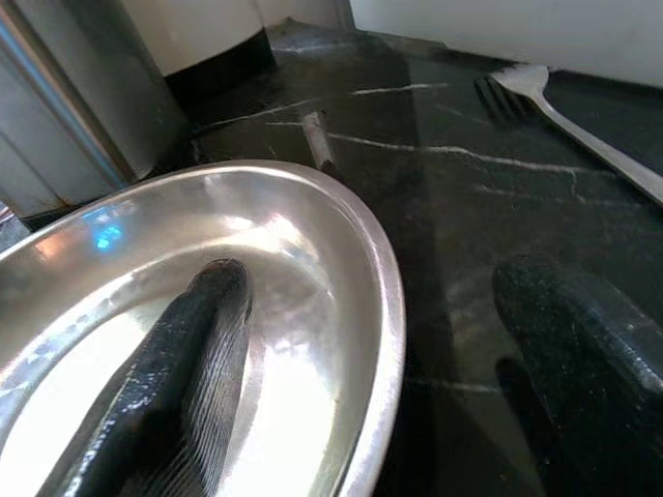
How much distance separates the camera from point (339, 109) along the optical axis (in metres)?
0.289

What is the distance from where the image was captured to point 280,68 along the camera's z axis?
0.399 m

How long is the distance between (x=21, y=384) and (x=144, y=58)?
0.724 feet

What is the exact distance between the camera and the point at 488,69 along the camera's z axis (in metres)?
0.261

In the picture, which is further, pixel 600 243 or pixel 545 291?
pixel 600 243

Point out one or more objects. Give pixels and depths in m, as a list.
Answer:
- fork (572,128): 0.188 m

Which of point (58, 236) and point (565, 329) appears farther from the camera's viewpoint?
point (58, 236)

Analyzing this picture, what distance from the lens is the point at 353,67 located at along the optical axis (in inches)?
13.57

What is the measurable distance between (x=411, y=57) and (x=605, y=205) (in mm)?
222

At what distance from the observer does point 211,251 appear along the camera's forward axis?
19.1cm

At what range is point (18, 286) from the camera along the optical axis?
18.4 cm

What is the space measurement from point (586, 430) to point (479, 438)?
40 mm

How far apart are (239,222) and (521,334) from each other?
0.134 m

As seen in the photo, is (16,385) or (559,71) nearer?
(16,385)

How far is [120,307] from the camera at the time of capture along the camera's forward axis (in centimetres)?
18.5

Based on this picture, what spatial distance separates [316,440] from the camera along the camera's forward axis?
0.111 m

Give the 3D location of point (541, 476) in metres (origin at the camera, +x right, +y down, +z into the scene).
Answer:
(0.049, 0.053, 0.094)

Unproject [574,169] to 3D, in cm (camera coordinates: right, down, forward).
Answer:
(10.2, -3.1, 17.1)
